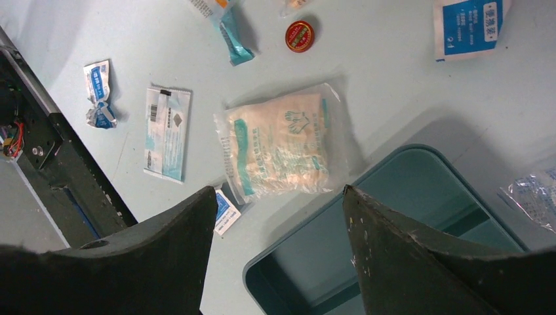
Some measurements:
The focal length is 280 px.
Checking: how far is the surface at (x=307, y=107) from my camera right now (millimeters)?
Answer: 245 millimeters
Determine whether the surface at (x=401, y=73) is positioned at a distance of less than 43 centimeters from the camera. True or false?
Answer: true
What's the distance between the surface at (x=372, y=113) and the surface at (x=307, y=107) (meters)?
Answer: 0.055 meters
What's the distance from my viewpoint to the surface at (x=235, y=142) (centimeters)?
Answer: 28.0 centimeters
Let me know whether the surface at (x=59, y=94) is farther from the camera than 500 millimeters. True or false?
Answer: false
